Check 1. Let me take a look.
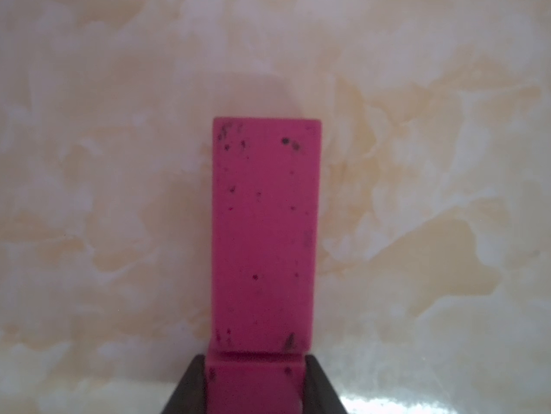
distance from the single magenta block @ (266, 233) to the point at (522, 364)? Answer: 9.8 centimeters
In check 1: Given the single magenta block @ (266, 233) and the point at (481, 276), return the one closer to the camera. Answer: the single magenta block @ (266, 233)
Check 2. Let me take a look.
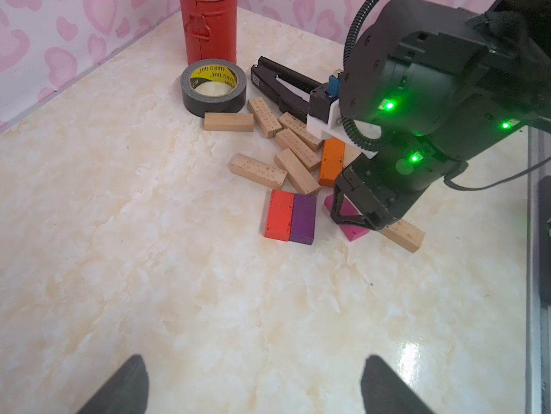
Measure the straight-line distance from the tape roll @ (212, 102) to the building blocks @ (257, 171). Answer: 12.6 centimeters
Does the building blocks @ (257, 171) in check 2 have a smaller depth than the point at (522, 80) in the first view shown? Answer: no
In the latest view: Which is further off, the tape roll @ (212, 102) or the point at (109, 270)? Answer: the tape roll @ (212, 102)
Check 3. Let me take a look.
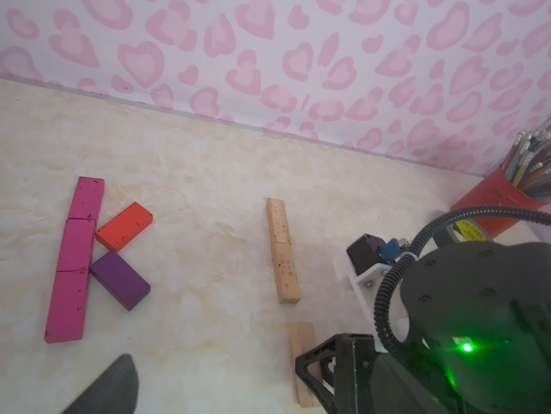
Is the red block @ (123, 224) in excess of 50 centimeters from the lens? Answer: no
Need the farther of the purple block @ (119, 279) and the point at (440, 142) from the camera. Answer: the point at (440, 142)
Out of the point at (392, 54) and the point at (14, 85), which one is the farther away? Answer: the point at (392, 54)
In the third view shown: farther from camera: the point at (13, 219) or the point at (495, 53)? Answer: the point at (495, 53)
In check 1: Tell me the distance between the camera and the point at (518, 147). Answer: 9.4 centimeters
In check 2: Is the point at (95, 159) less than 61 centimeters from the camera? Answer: yes
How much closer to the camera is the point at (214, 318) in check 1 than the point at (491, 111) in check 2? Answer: 11.1 centimeters
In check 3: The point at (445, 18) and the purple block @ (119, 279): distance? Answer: 62.3 centimeters
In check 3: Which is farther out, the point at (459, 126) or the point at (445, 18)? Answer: the point at (459, 126)
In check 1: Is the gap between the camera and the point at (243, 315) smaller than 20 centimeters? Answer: yes
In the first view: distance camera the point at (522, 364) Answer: 10.3 centimeters
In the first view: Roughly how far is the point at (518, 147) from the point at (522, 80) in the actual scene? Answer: 1.8 centimeters
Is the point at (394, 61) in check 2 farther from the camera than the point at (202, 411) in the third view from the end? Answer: yes
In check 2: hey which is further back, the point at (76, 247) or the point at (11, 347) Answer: the point at (76, 247)
